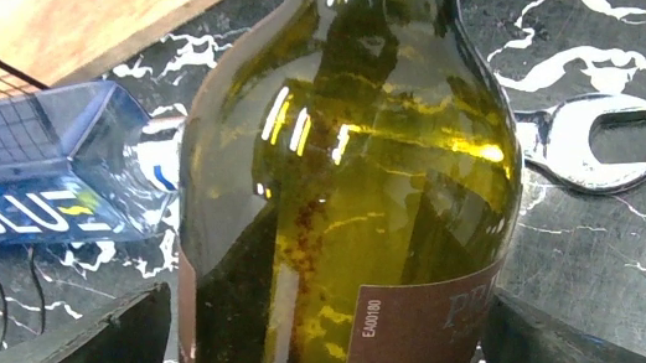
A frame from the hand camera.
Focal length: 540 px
Q: A puck slides from the wrench @ [554, 129] horizontally toward the right border of the image. Will it go over the image's central vertical line?
(A) no
(B) yes
A: (A)
Q: If the wrench @ [554, 129] were put where the bottle @ [353, 160] is and the bottle @ [353, 160] where the wrench @ [554, 129] is, would the bottle @ [353, 160] be moving toward the camera?
(A) yes
(B) no
A: (B)
Q: If the column index for the wrench @ [554, 129] were accidentally copied from the bottle @ [353, 160], would it be too small or too large, with columns numbered left to right?
(A) too small
(B) too large
A: (A)
Q: For the bottle @ [353, 160] and the wrench @ [554, 129] to be equally far from the camera by moving only the wrench @ [554, 129], should the wrench @ [554, 129] go toward the camera or away from the camera?
(A) toward the camera
(B) away from the camera
A: (A)
